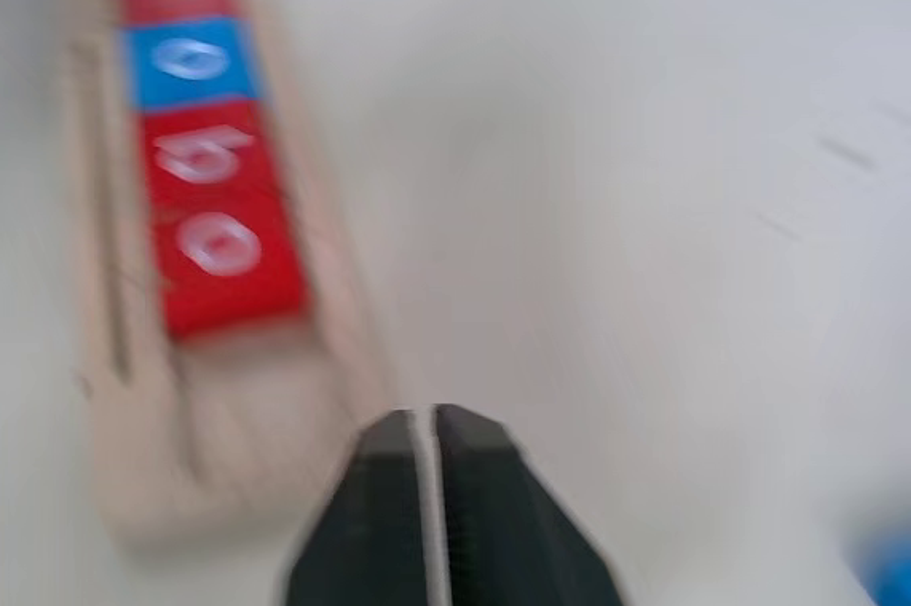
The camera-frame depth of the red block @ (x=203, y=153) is 14.3 cm.
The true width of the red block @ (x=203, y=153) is 2.8 cm.
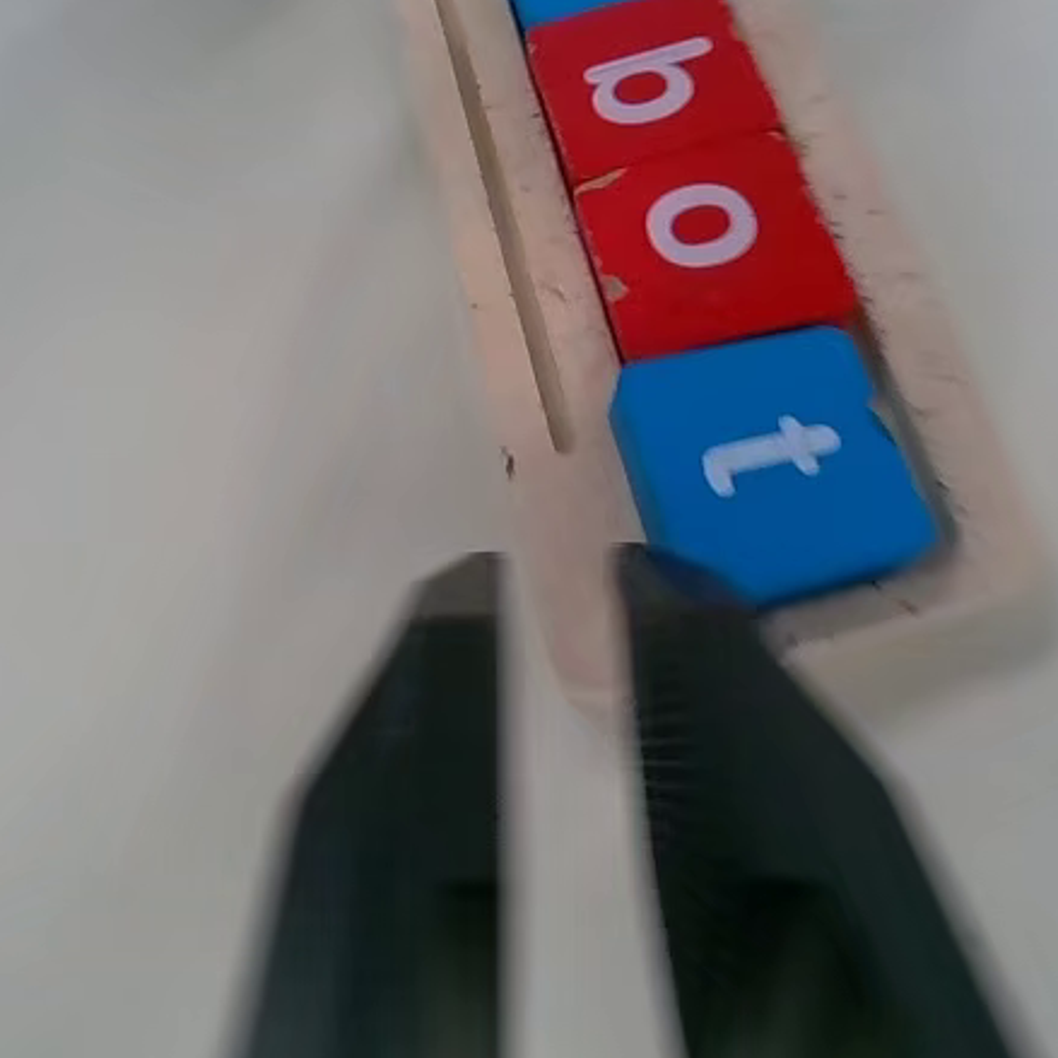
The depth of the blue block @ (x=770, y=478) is 11.1 cm.
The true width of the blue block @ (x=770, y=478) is 3.1 cm.
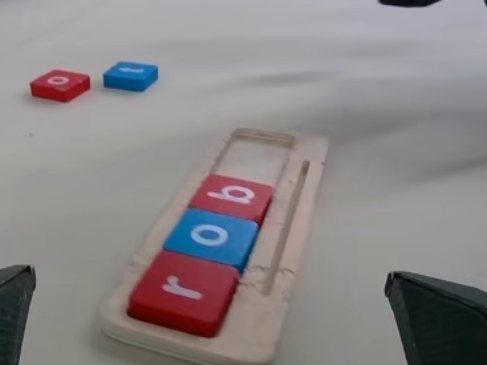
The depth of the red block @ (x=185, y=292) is 19.1 cm.
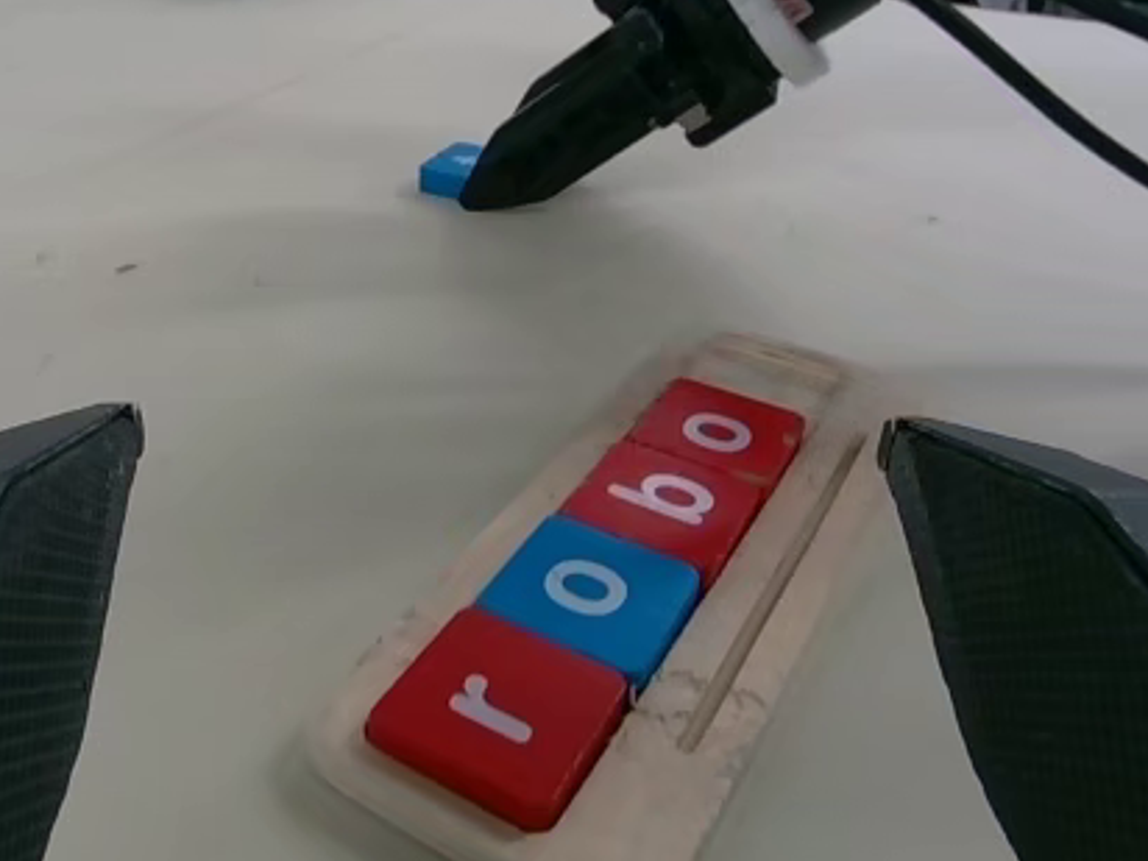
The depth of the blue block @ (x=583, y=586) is 20.9 cm.
